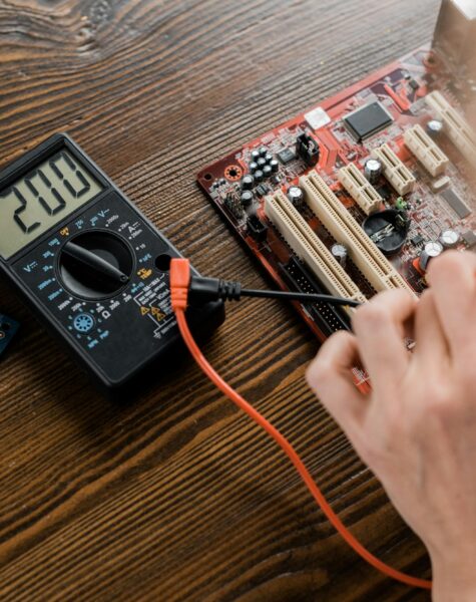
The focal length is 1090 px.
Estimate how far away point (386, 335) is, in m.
0.439
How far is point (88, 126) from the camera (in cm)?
57.9
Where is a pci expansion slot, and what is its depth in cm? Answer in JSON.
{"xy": [351, 235], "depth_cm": 53.6}
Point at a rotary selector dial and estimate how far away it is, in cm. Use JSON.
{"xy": [95, 265], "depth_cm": 51.8}
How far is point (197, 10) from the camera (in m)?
0.605
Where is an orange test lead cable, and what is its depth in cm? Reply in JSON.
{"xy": [255, 415], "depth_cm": 49.3}
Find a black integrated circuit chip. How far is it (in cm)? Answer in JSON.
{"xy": [367, 120], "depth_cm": 56.8}
